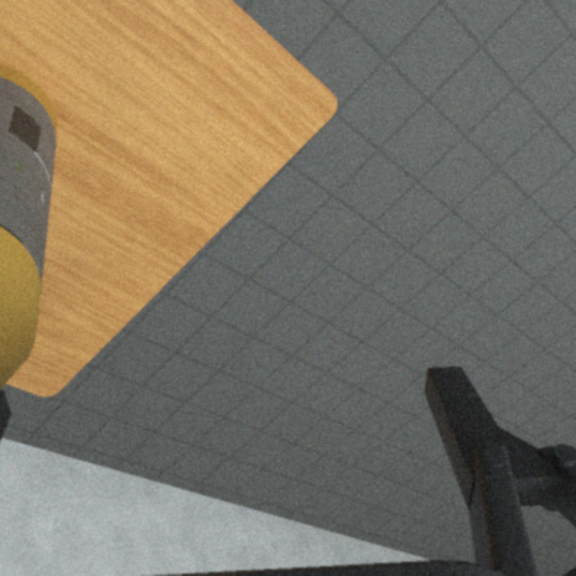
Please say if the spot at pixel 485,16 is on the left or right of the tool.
Right
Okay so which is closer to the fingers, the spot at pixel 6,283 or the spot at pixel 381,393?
The spot at pixel 6,283
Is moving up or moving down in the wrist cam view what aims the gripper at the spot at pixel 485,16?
Up
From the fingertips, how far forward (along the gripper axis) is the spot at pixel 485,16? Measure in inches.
Around 9.0 inches
